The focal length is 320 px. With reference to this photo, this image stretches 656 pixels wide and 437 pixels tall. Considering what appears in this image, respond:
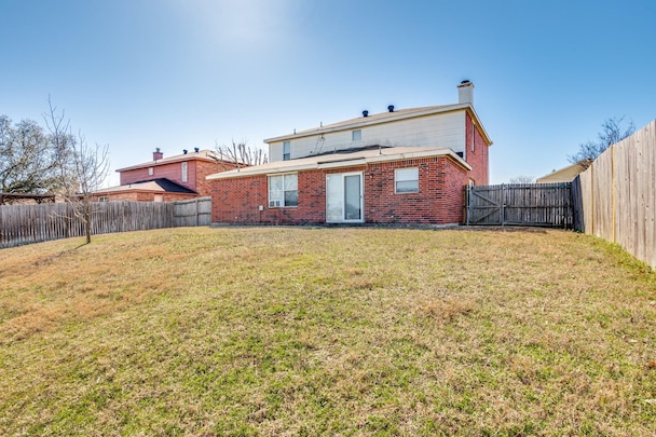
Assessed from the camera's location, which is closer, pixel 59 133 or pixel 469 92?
pixel 59 133

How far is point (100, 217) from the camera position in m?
17.0

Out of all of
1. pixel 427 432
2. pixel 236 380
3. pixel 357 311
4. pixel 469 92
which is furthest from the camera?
pixel 469 92

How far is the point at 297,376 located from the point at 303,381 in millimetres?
103

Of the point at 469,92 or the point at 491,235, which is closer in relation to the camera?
the point at 491,235

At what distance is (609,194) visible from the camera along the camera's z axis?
6.84 metres

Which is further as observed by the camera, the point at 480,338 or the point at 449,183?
the point at 449,183

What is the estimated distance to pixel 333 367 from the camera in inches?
111

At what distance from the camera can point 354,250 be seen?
690cm

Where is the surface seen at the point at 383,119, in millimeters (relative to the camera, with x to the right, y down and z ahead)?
(3152, -5593, 17986)

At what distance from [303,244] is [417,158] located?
5914mm

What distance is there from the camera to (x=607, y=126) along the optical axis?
70.2 ft

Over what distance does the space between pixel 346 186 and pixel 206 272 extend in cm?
793

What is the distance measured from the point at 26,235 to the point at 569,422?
20102mm

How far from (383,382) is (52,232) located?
61.6ft

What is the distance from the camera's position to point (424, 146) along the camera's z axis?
16663 millimetres

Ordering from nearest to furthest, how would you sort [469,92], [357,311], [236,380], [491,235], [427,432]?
[427,432] < [236,380] < [357,311] < [491,235] < [469,92]

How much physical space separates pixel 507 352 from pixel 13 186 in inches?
1269

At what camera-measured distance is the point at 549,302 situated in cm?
373

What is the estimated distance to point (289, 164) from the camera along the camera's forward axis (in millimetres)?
15127

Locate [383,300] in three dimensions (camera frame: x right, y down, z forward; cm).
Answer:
(72, 106, 411)

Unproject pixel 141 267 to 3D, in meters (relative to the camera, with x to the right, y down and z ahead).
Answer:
(-4.06, 1.06, 7.05)

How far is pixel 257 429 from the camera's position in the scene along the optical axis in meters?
2.25
